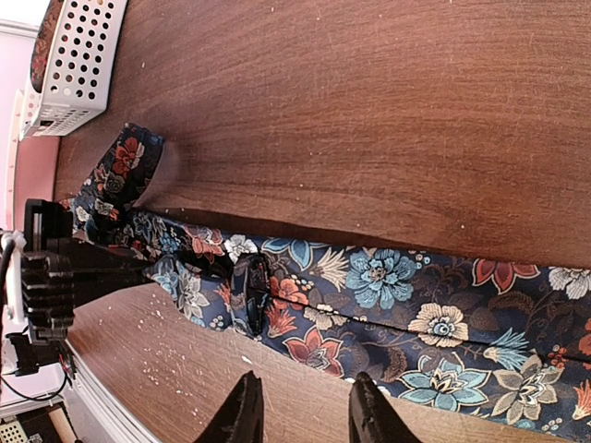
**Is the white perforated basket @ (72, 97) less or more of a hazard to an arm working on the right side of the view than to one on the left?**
less

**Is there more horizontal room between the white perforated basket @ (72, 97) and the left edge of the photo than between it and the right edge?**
no

